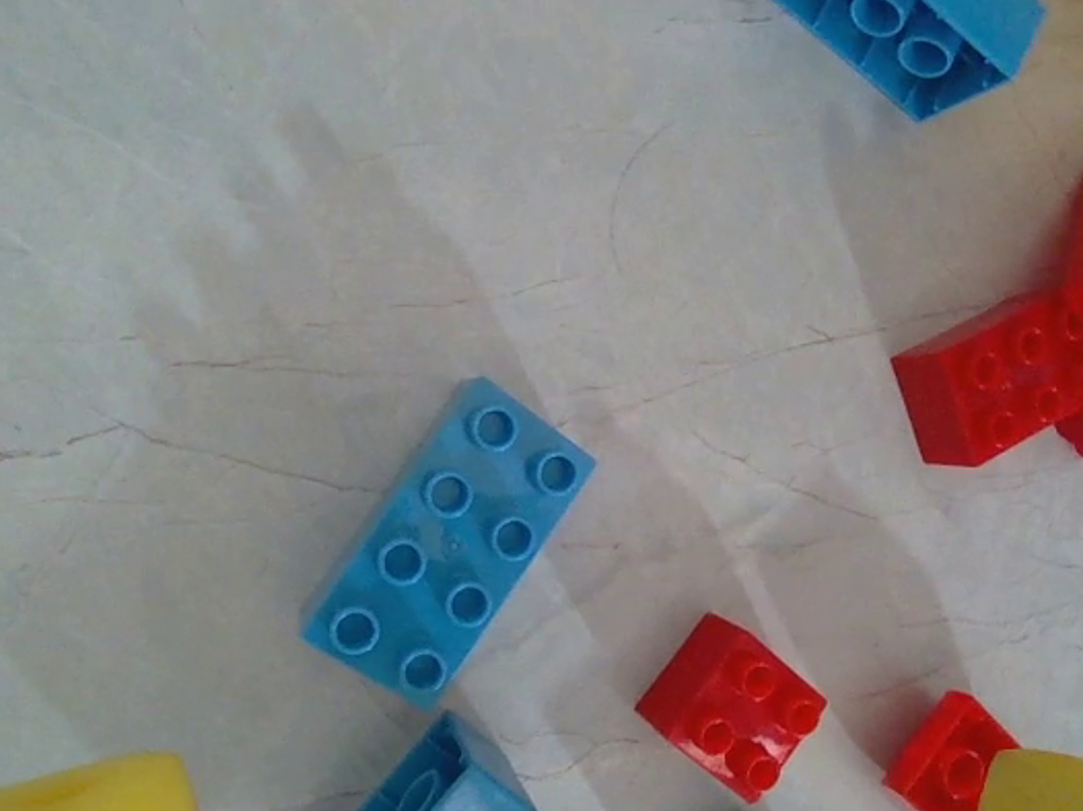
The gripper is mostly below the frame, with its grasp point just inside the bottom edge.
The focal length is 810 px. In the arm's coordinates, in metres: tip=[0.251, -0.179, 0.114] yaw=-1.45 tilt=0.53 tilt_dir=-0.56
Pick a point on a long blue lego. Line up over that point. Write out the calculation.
Long blue lego: pixel (449, 538)
Spot straight below the gripper: (454, 642)
Error right in the image ≈ 0.000 m
Error up in the image ≈ 0.021 m
Image right, in the arm's axes = (cos(yaw), sin(yaw)) = (cos(-1.45), sin(-1.45)) = (0.121, -0.993)
Image up, in the arm's axes = (-sin(yaw), cos(yaw)) = (0.993, 0.121)
Move = error right × image right + error up × image up = 0.000 × (0.121, -0.993) + 0.021 × (0.993, 0.121) = (0.021, 0.003) m
Goal = tip + move = (0.251, -0.179) + (0.021, 0.003) = (0.272, -0.176) m
Length of the move = √(0.021² + 0.003²) = 0.021 m
Already lined up (within 0.02 m)? 0.021 ≥ 0.02, so no
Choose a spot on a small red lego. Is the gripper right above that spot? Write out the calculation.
Small red lego: pixel (731, 704)
Spot straight below the gripper: (454, 642)
Error right in the image ≈ 0.065 m
Error up in the image ≈ -0.021 m
Image right, in the arm's axes = (cos(yaw), sin(yaw)) = (cos(-1.45), sin(-1.45)) = (0.121, -0.993)
Image up, in the arm's axes = (-sin(yaw), cos(yaw)) = (0.993, 0.121)
Move = error right × image right + error up × image up = 0.065 × (0.121, -0.993) + (-0.021) × (0.993, 0.121) = (-0.013, -0.067) m
Goal = tip + move = (0.251, -0.179) + (-0.013, -0.067) = (0.238, -0.246) m
Length of the move = √((-0.013)² + (-0.067)²) = 0.068 m
Lined up (within 0.02 m)? 0.068 ≥ 0.02, so no
